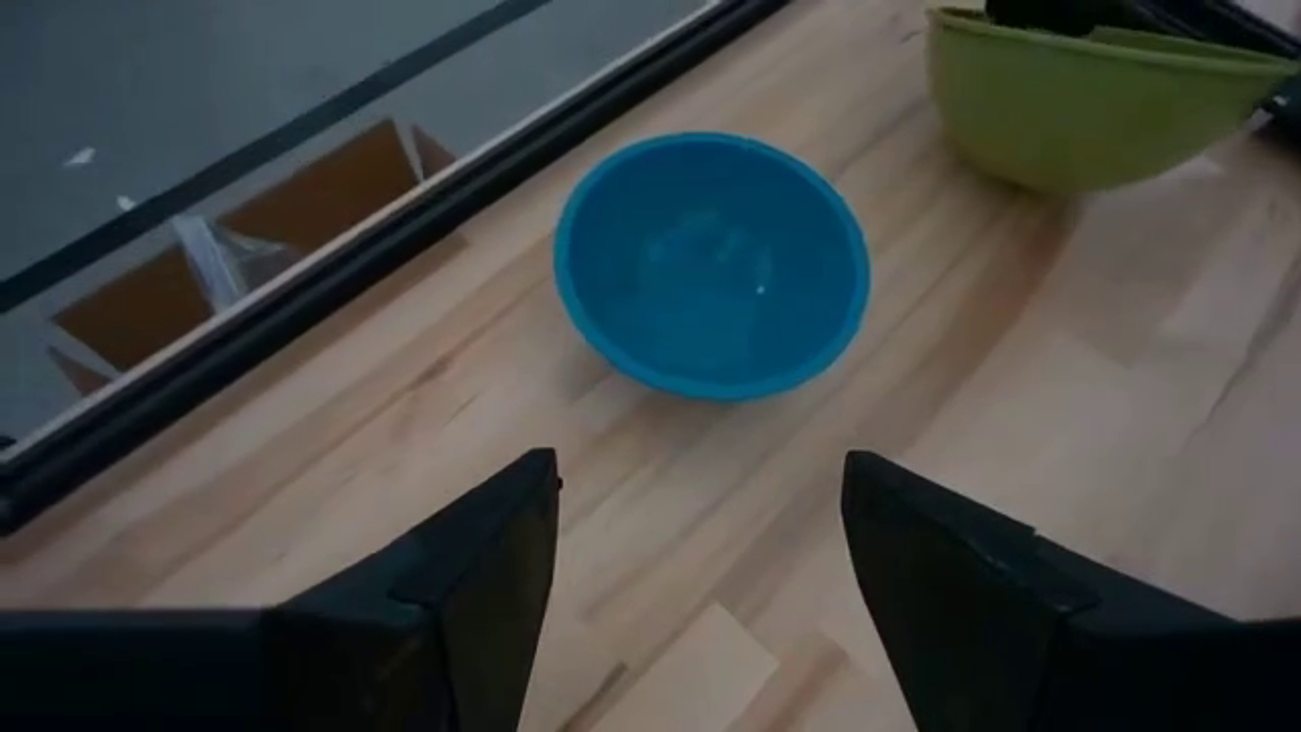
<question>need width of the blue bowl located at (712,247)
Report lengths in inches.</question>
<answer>6</answer>
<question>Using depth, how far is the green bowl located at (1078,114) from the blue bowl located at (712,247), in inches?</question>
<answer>8</answer>
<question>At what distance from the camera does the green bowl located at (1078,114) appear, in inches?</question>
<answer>13</answer>
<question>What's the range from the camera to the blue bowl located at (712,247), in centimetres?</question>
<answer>37</answer>
